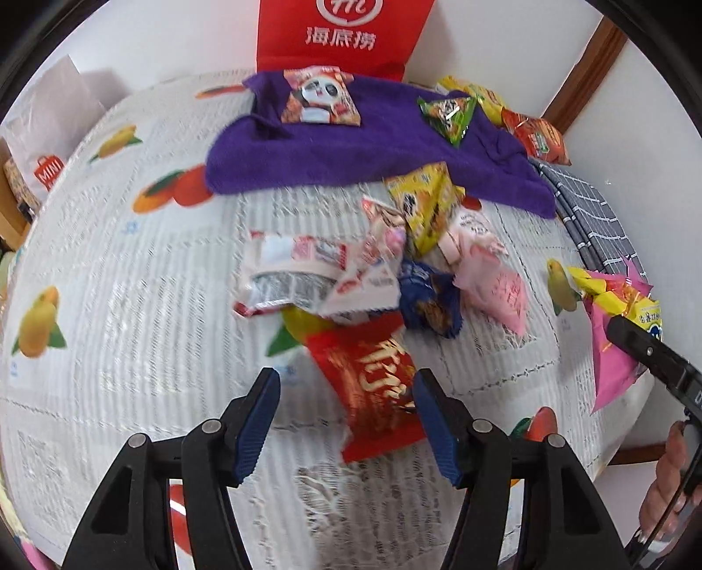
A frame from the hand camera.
Let me know the depth of the smaller red foil packet at pixel (373,385). Answer in a sentence. The camera sees the smaller red foil packet at pixel (373,385) at a depth of 0.125 m.
Let me know the depth of the spot at pixel (470,141). Answer in a sentence. The camera sees the spot at pixel (470,141) at a depth of 0.295 m.
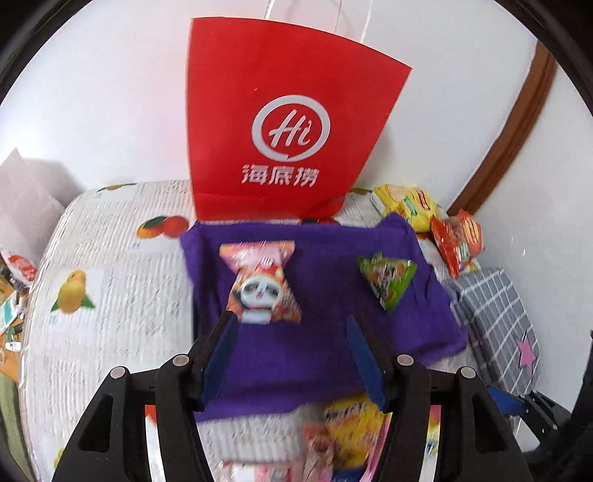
Let me know the depth of the purple cloth at pixel (326,356). Answer in a sentence. The camera sees the purple cloth at pixel (326,356) at a depth of 0.229 m.
Let me know the depth of the green triangular packet at pixel (387,278). Answer in a sentence. The camera sees the green triangular packet at pixel (387,278) at a depth of 0.266 m.
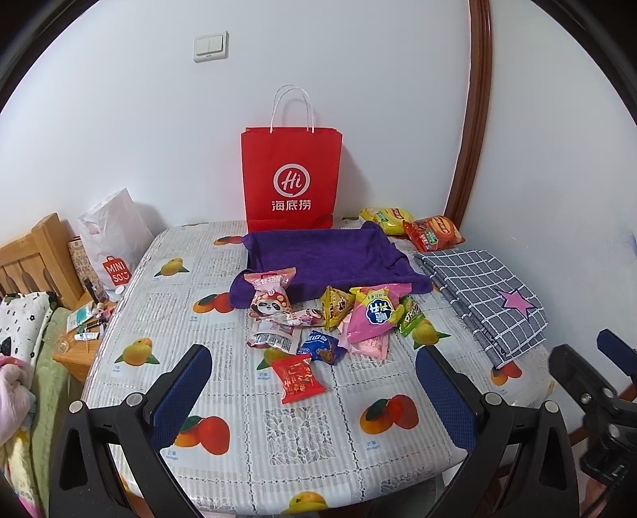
Let me know the depth of the purple tray at pixel (319,259). Answer in a sentence. The camera sees the purple tray at pixel (319,259) at a depth of 0.548 m.
Let me know the depth of the spot at pixel (353,368). Answer in a sentence. The camera sees the spot at pixel (353,368) at a depth of 0.335 m.
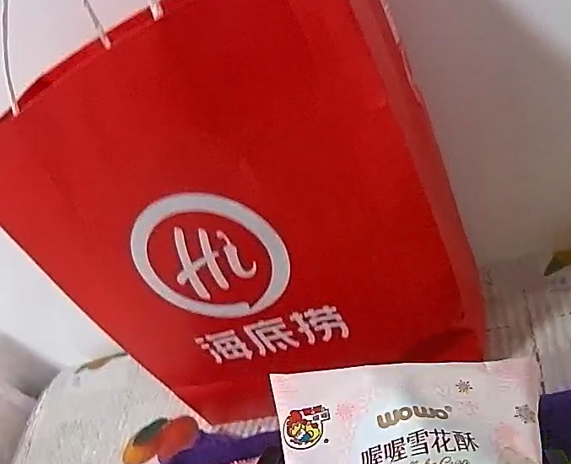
Let me know the depth of the pink snowflake-crisp packet at pixel (408,453). Answer in a sentence. The camera sees the pink snowflake-crisp packet at pixel (408,453) at a depth of 0.094 m.
Let me know the depth of the spot at pixel (521,326). Answer in a sentence. The camera sees the spot at pixel (521,326) at a depth of 0.327 m.
